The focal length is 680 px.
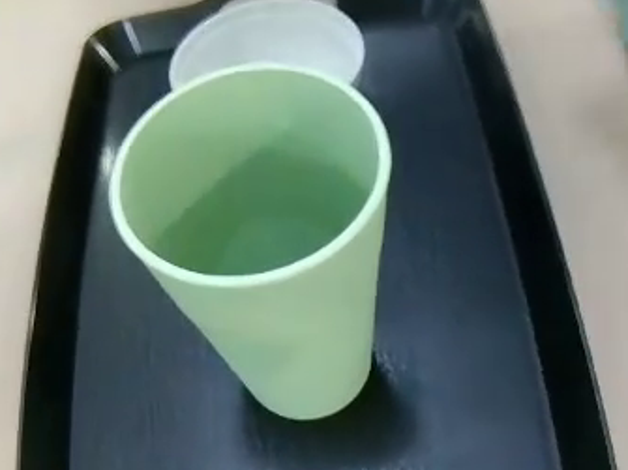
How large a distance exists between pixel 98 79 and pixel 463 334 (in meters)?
0.31

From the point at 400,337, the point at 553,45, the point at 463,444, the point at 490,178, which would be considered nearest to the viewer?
the point at 463,444

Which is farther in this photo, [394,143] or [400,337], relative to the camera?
[394,143]

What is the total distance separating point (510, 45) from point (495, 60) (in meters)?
0.06

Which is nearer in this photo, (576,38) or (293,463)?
(293,463)

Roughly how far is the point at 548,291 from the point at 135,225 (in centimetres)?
21.8

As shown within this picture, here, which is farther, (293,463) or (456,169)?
(456,169)

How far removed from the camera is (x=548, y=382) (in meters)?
0.32

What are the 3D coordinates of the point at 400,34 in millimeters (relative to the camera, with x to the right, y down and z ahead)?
(59, -146, 476)

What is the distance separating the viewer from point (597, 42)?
1.516ft

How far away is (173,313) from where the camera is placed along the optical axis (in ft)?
1.21

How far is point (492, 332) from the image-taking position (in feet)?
1.12

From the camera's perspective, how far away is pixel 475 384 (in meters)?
0.33

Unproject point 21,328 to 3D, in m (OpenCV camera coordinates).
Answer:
(-0.177, 0.051, 0.383)

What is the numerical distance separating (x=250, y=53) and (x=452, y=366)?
22.6 cm

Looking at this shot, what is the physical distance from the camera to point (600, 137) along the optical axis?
41.1 centimetres

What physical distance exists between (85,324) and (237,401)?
0.10m

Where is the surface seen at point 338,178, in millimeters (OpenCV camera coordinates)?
(9, -21, 254)

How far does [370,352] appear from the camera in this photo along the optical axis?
30.9 centimetres

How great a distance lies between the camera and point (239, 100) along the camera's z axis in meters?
0.24

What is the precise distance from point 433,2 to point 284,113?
28.5 cm

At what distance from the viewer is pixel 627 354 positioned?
1.079 ft

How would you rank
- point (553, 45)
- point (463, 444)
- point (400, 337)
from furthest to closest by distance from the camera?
point (553, 45), point (400, 337), point (463, 444)
